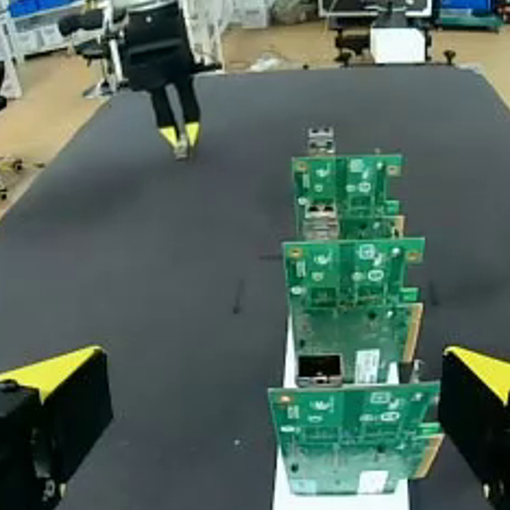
Can you tell how far the green board near (343, 273) is from the camera?

About 21.6cm.

Let me know the length of the green board near (343, 273).

close to 5.7cm

